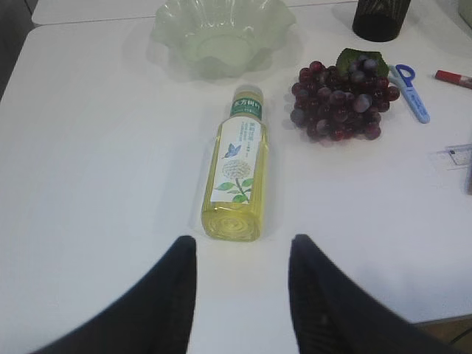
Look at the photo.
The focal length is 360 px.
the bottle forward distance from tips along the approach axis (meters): 0.245
